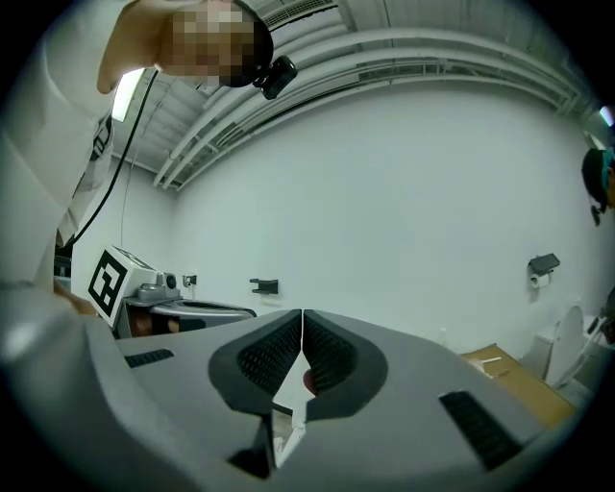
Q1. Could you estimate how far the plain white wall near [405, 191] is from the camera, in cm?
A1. Roughly 67.3 cm

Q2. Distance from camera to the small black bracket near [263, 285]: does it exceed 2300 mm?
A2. No

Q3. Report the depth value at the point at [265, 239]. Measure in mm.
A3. Roughly 1007 mm

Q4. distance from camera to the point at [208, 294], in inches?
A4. Roughly 48.1 in

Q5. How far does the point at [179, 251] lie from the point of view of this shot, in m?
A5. Roughly 1.670 m

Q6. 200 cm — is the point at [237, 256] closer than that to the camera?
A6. Yes

